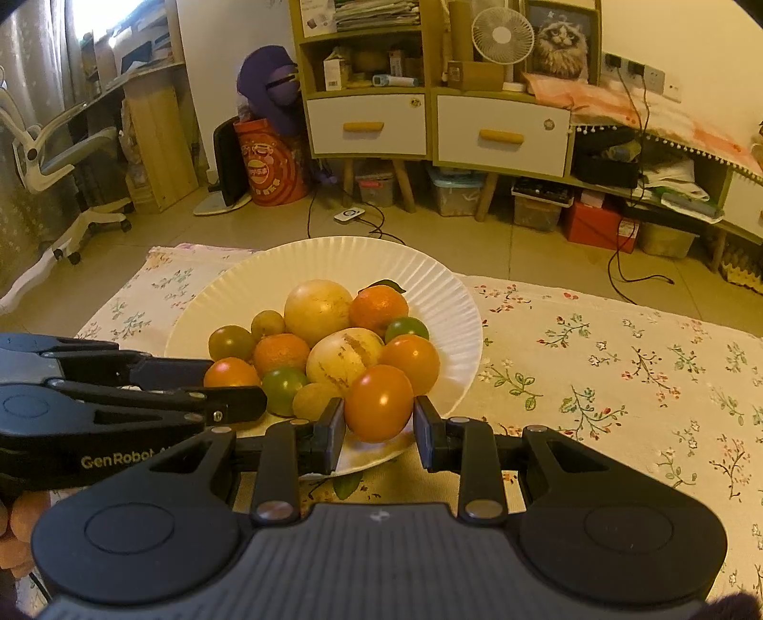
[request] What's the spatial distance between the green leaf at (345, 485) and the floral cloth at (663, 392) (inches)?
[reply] 9.0 inches
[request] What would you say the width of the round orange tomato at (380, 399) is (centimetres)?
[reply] 3.0 centimetres
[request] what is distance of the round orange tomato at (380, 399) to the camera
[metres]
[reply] 0.131 metres
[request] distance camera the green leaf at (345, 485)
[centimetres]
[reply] 18.2 centimetres
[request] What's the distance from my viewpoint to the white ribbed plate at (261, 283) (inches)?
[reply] 10.8 inches
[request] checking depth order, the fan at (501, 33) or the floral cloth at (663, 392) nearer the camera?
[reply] The floral cloth
